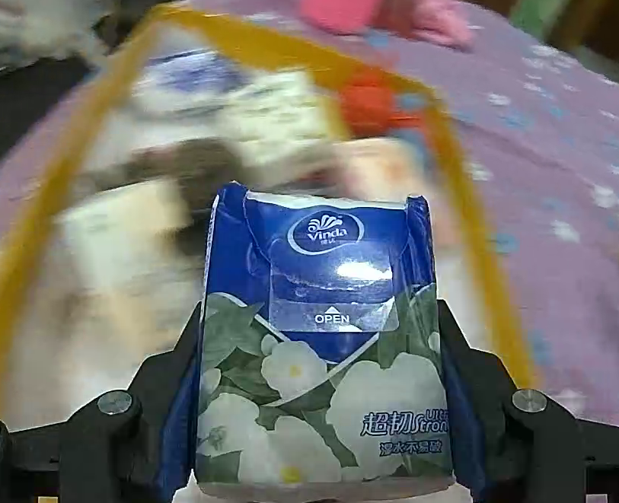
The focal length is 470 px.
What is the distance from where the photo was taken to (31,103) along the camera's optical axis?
70.9 cm

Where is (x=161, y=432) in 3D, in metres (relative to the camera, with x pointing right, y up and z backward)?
(-0.025, -0.031, -0.074)

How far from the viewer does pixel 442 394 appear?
0.09 m

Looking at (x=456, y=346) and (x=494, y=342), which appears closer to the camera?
(x=456, y=346)

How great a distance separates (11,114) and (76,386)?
0.72 m

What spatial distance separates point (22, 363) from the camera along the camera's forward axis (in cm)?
15.9

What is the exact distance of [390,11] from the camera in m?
0.52

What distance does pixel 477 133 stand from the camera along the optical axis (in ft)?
1.34

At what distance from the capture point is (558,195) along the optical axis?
15.26 inches

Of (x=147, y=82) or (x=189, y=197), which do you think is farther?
(x=147, y=82)

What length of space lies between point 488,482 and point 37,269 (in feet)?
0.60

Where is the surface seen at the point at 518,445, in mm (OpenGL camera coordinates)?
(36, -35, -71)

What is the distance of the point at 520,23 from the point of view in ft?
4.30

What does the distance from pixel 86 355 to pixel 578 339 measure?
0.29 meters

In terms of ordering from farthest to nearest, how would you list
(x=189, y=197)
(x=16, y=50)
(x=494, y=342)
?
(x=16, y=50), (x=494, y=342), (x=189, y=197)

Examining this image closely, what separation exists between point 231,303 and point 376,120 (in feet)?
0.79

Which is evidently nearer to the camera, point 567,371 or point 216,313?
point 216,313

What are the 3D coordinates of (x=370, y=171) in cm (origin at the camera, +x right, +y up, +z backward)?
(3.4, 4.4, -26.0)

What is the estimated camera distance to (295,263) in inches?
4.20

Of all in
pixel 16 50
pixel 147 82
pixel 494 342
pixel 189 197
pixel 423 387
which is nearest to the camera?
pixel 423 387

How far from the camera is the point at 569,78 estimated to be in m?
0.65

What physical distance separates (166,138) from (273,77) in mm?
79

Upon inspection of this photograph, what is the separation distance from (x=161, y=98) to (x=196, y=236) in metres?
0.13
